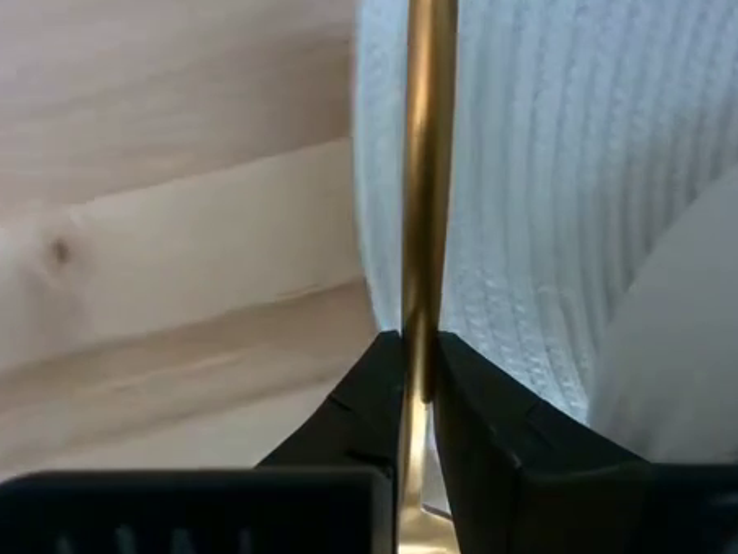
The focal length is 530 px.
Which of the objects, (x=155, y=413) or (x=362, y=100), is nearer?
(x=362, y=100)

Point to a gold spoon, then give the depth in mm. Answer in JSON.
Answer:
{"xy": [427, 175], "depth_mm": 113}

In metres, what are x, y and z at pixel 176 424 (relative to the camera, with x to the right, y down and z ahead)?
(-0.049, 0.037, 0.136)

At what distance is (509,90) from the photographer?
4.44 inches

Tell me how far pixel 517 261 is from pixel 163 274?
0.082m

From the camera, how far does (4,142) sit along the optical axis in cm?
11.2

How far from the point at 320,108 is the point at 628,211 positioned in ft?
0.246

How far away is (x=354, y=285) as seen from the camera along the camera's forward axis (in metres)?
0.128

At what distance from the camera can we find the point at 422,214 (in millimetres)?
115

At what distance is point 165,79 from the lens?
0.365ft

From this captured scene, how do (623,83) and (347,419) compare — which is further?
(623,83)

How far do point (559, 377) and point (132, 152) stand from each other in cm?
11.6

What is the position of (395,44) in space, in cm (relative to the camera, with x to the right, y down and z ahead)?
(0.5, -4.7, 10.8)

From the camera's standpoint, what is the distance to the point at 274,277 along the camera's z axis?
0.126m

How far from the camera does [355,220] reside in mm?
123

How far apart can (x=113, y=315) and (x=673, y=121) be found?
0.137 meters

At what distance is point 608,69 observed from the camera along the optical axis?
0.114 metres

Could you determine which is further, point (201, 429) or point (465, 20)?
point (201, 429)
